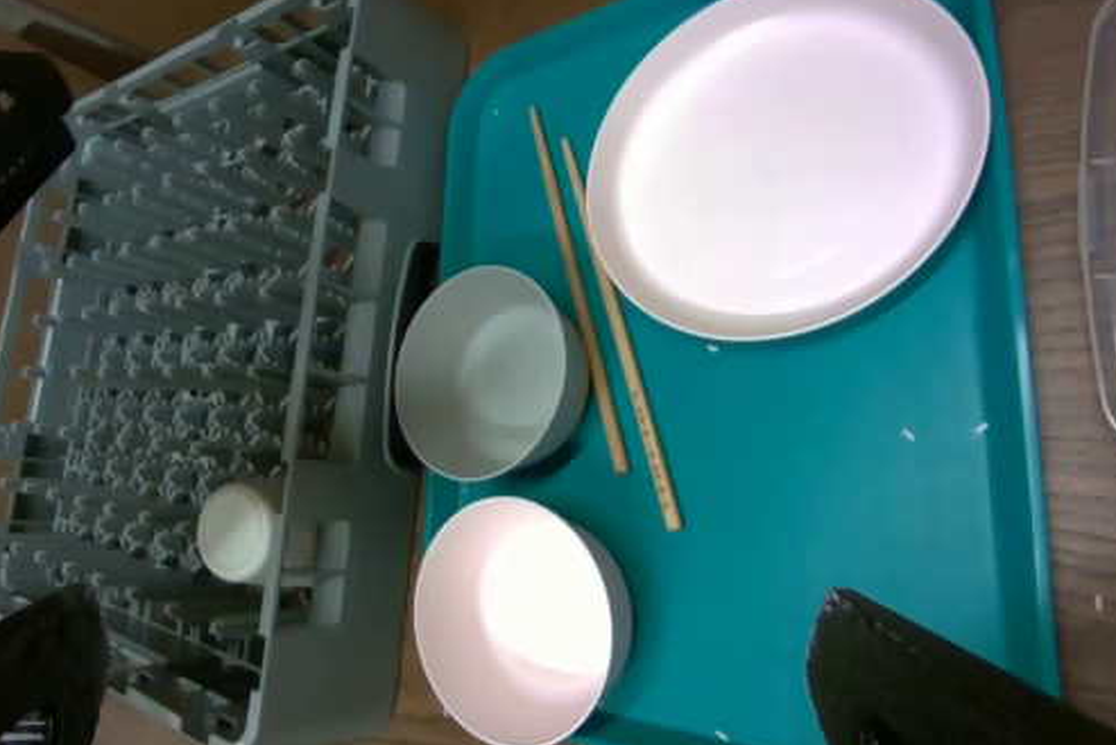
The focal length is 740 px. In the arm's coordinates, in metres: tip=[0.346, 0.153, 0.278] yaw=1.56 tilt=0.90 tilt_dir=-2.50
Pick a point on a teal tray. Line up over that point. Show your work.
Teal tray: pixel (827, 503)
Spot straight below the gripper: (861, 567)
Gap right in the image ~ -0.011 m
Gap up in the image ~ 0.027 m
Image right, in the arm's axes = (cos(yaw), sin(yaw)) = (cos(1.56), sin(1.56)) = (0.011, 1.000)
Image up, in the arm's axes = (-sin(yaw), cos(yaw)) = (-1.000, 0.011)
Move = gap right * image right + gap up * image up = -0.011 * (0.011, 1.000) + 0.027 * (-1.000, 0.011) = (-0.027, -0.011) m
Target = tip + move = (0.346, 0.153) + (-0.027, -0.011) = (0.319, 0.142) m
Length of the move = sqrt((-0.027)**2 + (-0.011)**2) = 0.029 m
Already lined up (within 0.02 m)? 0.029 >= 0.02, so no
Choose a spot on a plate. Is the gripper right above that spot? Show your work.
Plate: pixel (791, 146)
Spot straight below the gripper: (861, 567)
Gap right in the image ~ -0.008 m
Gap up in the image ~ 0.202 m
Image right, in the arm's axes = (cos(yaw), sin(yaw)) = (cos(1.56), sin(1.56)) = (0.011, 1.000)
Image up, in the arm's axes = (-sin(yaw), cos(yaw)) = (-1.000, 0.011)
Move = gap right * image right + gap up * image up = -0.008 * (0.011, 1.000) + 0.202 * (-1.000, 0.011) = (-0.202, -0.006) m
Target = tip + move = (0.346, 0.153) + (-0.202, -0.006) = (0.144, 0.147) m
Length of the move = sqrt((-0.202)**2 + (-0.006)**2) = 0.202 m
Lined up (within 0.02 m)? 0.202 >= 0.02, so no
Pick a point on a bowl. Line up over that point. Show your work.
Bowl: pixel (490, 361)
Spot straight below the gripper: (861, 567)
Gap right in the image ~ -0.195 m
Gap up in the image ~ 0.119 m
Image right, in the arm's axes = (cos(yaw), sin(yaw)) = (cos(1.56), sin(1.56)) = (0.011, 1.000)
Image up, in the arm's axes = (-sin(yaw), cos(yaw)) = (-1.000, 0.011)
Move = gap right * image right + gap up * image up = -0.195 * (0.011, 1.000) + 0.119 * (-1.000, 0.011) = (-0.121, -0.194) m
Target = tip + move = (0.346, 0.153) + (-0.121, -0.194) = (0.225, -0.041) m
Length of the move = sqrt((-0.121)**2 + (-0.194)**2) = 0.229 m
Already lined up (within 0.02 m)? 0.229 >= 0.02, so no
